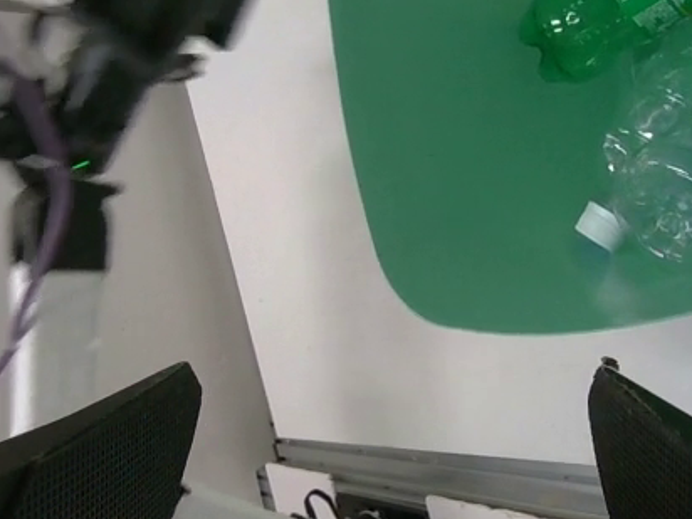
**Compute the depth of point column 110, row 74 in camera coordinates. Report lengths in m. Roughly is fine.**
0.49 m.

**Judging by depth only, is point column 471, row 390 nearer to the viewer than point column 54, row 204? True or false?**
false

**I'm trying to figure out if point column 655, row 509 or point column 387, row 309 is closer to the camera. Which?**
Point column 655, row 509 is the nearer one.

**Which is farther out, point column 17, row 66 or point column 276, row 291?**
It would be point column 276, row 291.

